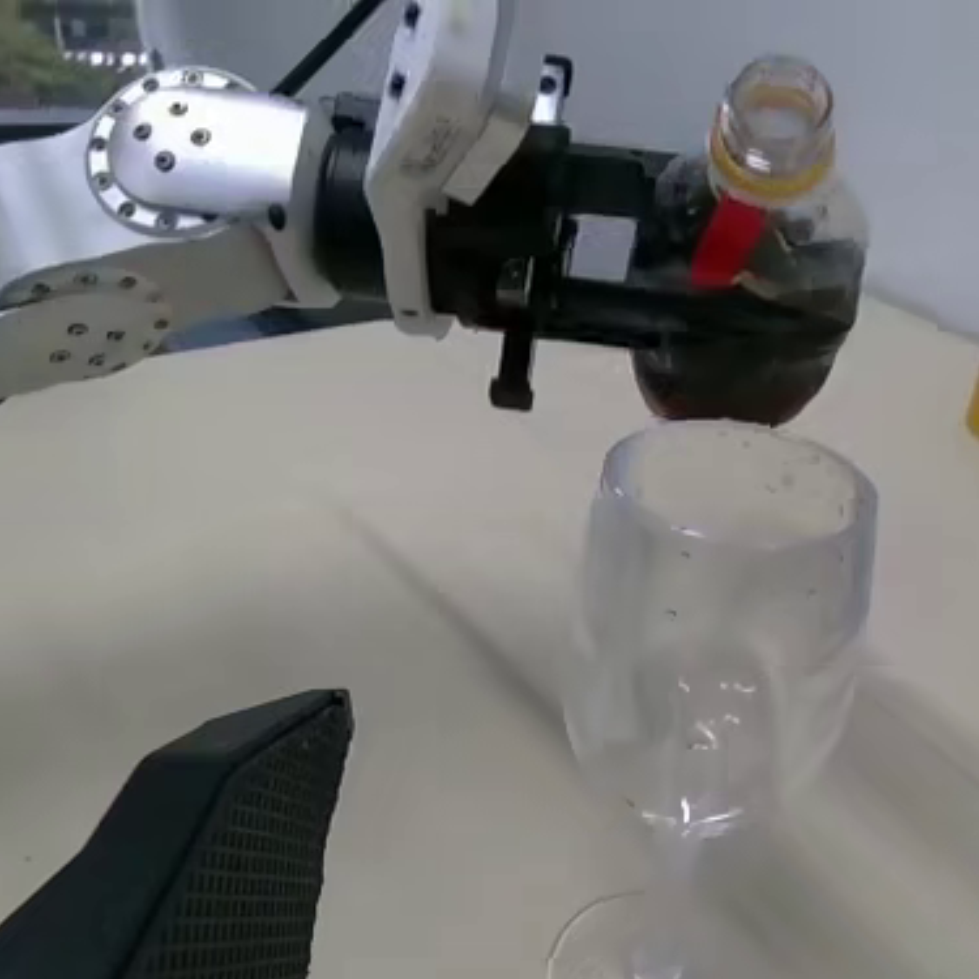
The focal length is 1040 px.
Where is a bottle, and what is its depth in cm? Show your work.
Location: (755, 212)
Edge pixels: (640, 233), (864, 246)
Span in the image = sqrt((864 - 640)^2 + (246 - 233)^2) = 224 px
True span: about 6.4 cm
Distance = focal length * true span / span in the image = 1040 * 6.4 / 224 = 29.7 cm
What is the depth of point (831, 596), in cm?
21.4
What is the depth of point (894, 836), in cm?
37.0
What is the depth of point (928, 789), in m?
0.392
